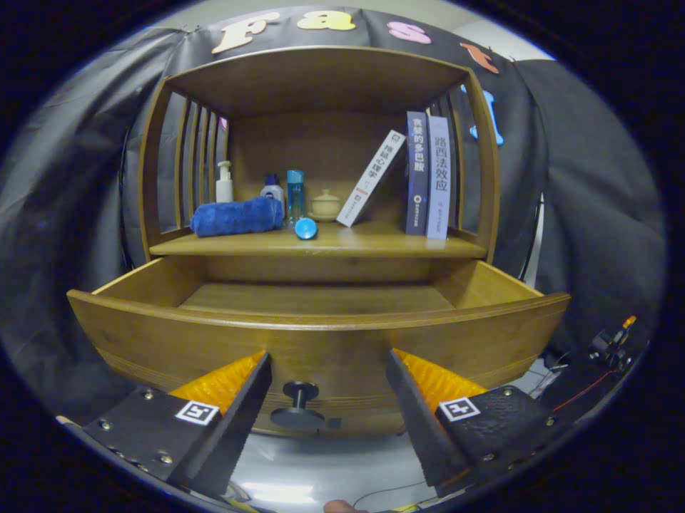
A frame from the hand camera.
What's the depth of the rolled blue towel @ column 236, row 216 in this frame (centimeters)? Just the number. 37.8
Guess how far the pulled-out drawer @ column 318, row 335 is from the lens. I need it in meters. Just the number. 0.125
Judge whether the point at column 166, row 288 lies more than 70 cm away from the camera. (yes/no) no
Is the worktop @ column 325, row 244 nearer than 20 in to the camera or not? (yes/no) yes
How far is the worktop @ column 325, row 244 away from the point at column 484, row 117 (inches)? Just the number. 13.7
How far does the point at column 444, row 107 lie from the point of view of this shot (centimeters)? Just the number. 36.8
